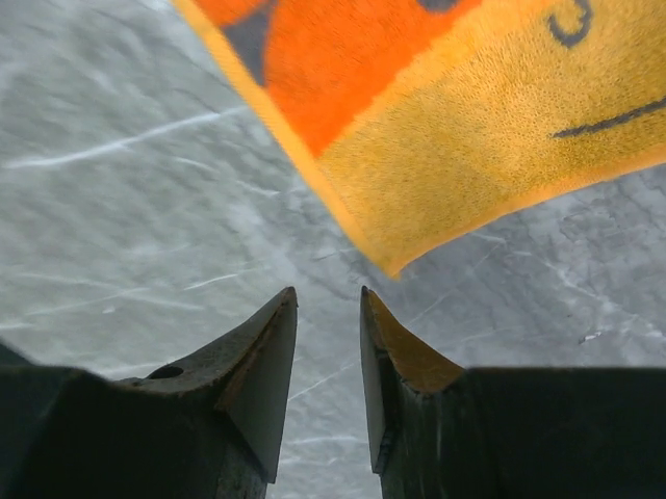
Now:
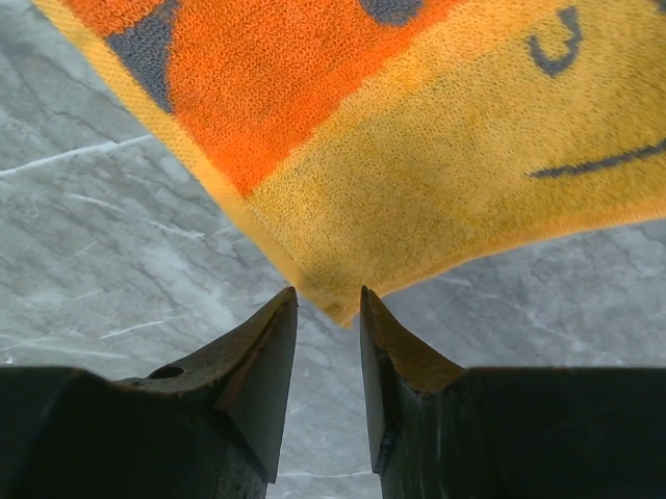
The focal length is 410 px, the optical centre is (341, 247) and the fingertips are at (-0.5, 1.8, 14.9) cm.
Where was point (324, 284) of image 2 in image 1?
[377, 237]
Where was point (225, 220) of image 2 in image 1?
[297, 180]
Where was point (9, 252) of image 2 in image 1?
[123, 208]
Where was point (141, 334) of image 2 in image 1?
[218, 286]
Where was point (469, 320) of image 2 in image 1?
[505, 278]
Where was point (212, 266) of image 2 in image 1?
[283, 222]
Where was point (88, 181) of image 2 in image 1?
[193, 146]
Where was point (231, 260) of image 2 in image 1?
[299, 216]
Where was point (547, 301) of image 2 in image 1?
[576, 260]
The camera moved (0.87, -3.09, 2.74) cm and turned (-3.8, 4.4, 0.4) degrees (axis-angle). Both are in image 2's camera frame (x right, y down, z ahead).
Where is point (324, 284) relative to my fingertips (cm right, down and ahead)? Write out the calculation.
In image 1: (377, 237)
Lens distortion: small
With the camera's turn undone = (377, 237) rotated by (3.8, -4.4, -0.4) degrees = (345, 210)
Disparity in y = 210 - 284 = -74 px
Pixels from centre = 210 - 247 = -37 px
Depth = (focal length · move down - pixels from centre · move ahead) / disparity = (410 · (-3.09) - (-37) · 2.74) / (-74) = (-1266.9 - (-101.38)) / (-74) = -1165.52 / (-74) = 15.8 cm
Right of the camera = (x - centre x) · depth / focal length = (324 - 341) · 15.8 / 410 = -0.7 cm
Down from the camera = (y - centre y) · depth / focal length = (284 - 247) · 15.8 / 410 = 1.4 cm
Offset = (right, down, depth) - fingertips = (-0.7, 1.4, 15.8) - (-0.5, 1.8, 14.9) = (-0.2, -0.4, 0.9) cm
Would closing now pinch that exact spot? maybe
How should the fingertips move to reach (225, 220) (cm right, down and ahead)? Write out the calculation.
In image 1: (297, 180)
Lens distortion: small
With the camera's turn undone = (297, 180) rotated by (3.8, -4.4, -0.4) degrees = (263, 151)
Disparity in y = 151 - 220 = -69 px
Pixels from centre = 151 - 247 = -96 px
Depth = (focal length · move down - pixels from centre · move ahead) / disparity = (410 · (-3.09) - (-96) · 2.74) / (-69) = (-1266.9 - (-263.04)) / (-69) = -1003.86 / (-69) = 14.5 cm
Right of the camera = (x - centre x) · depth / focal length = (225 - 341) · 14.5 / 410 = -4.1 cm
Down from the camera = (y - centre y) · depth / focal length = (220 - 247) · 14.5 / 410 = -1.0 cm
Offset = (right, down, depth) - fingertips = (-4.1, -1.0, 14.5) - (-0.5, 1.8, 14.9) = (-3.6, -2.8, -0.4) cm
Would closing now pinch that exact spot? no
